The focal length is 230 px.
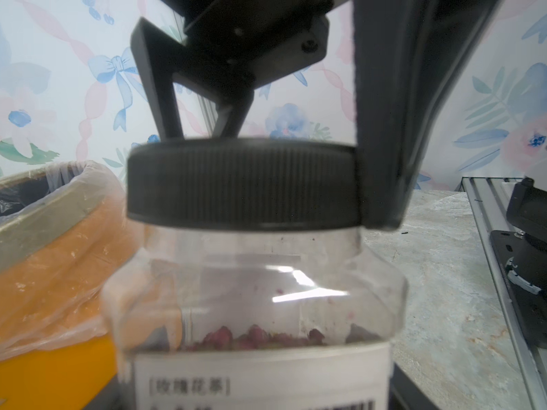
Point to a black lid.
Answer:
(242,185)

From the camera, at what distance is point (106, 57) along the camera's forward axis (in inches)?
20.69

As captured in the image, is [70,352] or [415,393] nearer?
[415,393]

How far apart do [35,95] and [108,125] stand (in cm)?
13.2

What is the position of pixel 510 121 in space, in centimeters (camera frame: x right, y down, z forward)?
(48.5, -16.0, 50.5)

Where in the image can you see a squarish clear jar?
[255, 280]

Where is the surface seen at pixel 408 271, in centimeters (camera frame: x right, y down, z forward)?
(21.9, 10.3, 38.7)

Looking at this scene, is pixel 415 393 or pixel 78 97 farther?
pixel 78 97

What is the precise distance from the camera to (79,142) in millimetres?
488

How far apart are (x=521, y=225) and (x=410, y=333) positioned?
18.9 cm

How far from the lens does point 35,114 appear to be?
1.385ft

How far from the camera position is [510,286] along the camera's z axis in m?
0.34

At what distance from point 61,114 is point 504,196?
0.94 meters

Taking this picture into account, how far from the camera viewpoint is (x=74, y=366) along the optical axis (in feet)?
0.63

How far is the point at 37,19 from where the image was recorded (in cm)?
41.9

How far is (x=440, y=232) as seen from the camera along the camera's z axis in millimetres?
450

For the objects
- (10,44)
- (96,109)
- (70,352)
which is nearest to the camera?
(70,352)

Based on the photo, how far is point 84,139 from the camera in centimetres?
49.5

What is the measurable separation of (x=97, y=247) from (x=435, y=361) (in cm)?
38.3
